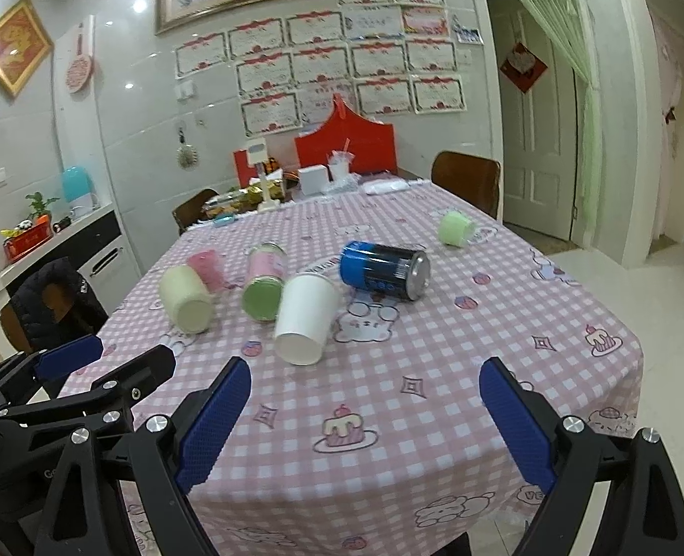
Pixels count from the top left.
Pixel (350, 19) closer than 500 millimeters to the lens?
no

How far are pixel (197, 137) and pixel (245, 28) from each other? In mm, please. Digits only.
590

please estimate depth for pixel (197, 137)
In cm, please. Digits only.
128.4

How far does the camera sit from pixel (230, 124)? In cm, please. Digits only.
128.2

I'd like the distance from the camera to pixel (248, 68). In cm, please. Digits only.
116.4

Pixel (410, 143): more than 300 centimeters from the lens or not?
no

